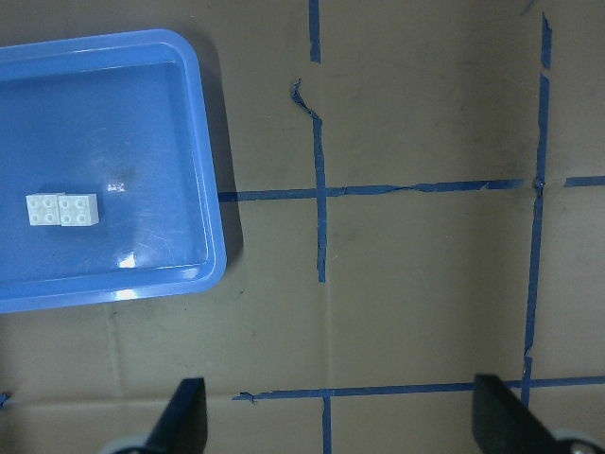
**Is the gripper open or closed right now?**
The gripper is open.

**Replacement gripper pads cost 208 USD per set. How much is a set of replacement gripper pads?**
208 USD

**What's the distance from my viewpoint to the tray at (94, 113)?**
It's roughly 46.2 centimeters from the lens.

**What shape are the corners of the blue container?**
Its corners are rounded.

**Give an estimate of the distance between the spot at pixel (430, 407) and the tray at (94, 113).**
Just about 50.6 centimeters.

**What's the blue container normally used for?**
Holding or carrying small items.

